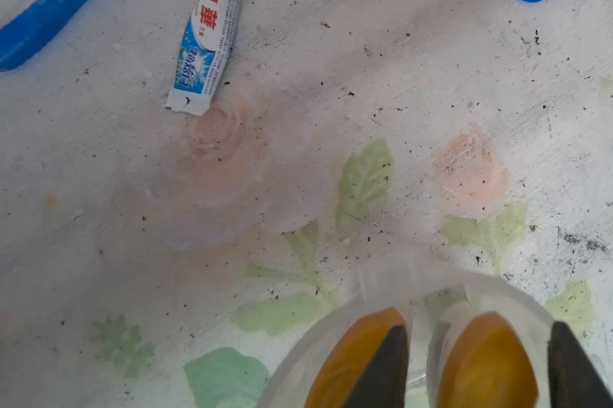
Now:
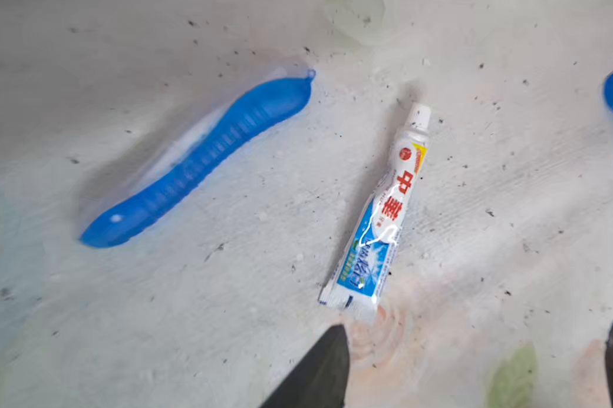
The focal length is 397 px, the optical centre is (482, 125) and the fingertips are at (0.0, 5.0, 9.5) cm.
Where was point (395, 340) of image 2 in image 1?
[237, 138]
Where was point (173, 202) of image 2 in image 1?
[43, 37]
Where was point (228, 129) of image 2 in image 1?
out of view
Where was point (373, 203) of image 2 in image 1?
[192, 15]
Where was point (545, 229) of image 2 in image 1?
[389, 33]
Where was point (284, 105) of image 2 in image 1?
out of view
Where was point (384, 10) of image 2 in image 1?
out of view
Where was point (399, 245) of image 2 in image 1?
[230, 56]
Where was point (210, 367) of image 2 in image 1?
[83, 160]
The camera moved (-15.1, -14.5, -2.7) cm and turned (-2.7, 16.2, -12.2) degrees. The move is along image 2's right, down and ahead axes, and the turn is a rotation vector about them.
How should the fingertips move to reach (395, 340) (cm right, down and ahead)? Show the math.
In image 1: (237, 138)
Lens distortion: small
With the camera's turn undone = (237, 138) rotated by (2.7, -16.2, 12.2) degrees = (49, 40)
Disparity in x = 49 − 395 = -346 px
Pixels from centre = 49 − 482 = -433 px
Depth = (focal length × move right − pixels from centre × move ahead) / disparity = (397 × (-15.1) − (-433) × (-2.7)) / (-346) = (-5994.7 − 1169.1) / (-346) = -7163.8 / (-346) = 20.7 cm
Right of the camera ≈ -4.5 cm
Down from the camera ≈ 10.5 cm
Offset = (right, down, depth) − fingertips = (-4.5, 10.5, 20.7) − (0.0, 5.0, 9.5) = (-4.5, 5.5, 11.2) cm
If I closed now, would that point be between the fingertips? no
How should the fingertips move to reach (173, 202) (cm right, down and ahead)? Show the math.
In image 1: (43, 37)
Lens distortion: small
With the camera's turn undone = (43, 37) rotated by (2.7, -16.2, 12.2) degrees = (-295, -193)
Disparity in x = -295 − 173 = -468 px
Pixels from centre = -295 − 482 = -777 px
Depth = (focal length × move right − pixels from centre × move ahead) / disparity = (397 × (-15.1) − (-777) × (-2.7)) / (-468) = (-5994.7 − 2097.9) / (-468) = -8092.6 / (-468) = 17.3 cm
Right of the camera ≈ -13.5 cm
Down from the camera ≈ 3.2 cm
Offset = (right, down, depth) − fingertips = (-13.5, 3.2, 17.3) − (0.0, 5.0, 9.5) = (-13.5, -1.8, 7.8) cm
If I closed now, would that point be between the fingertips? no
